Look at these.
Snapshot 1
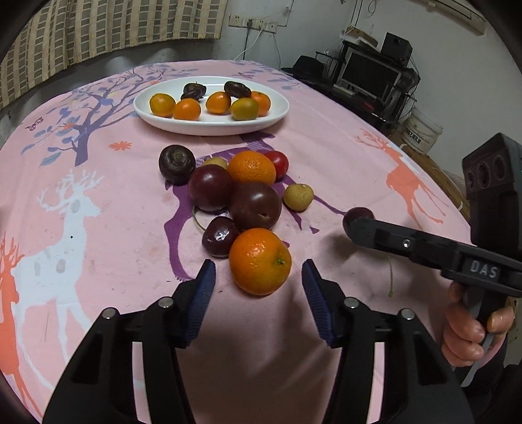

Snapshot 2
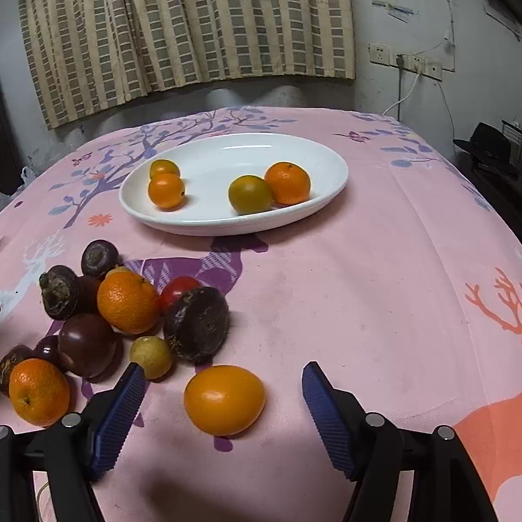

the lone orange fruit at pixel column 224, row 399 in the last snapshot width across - 1.5 inches
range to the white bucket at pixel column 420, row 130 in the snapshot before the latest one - 34.2 inches
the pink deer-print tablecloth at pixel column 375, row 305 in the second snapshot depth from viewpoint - 6.2 inches
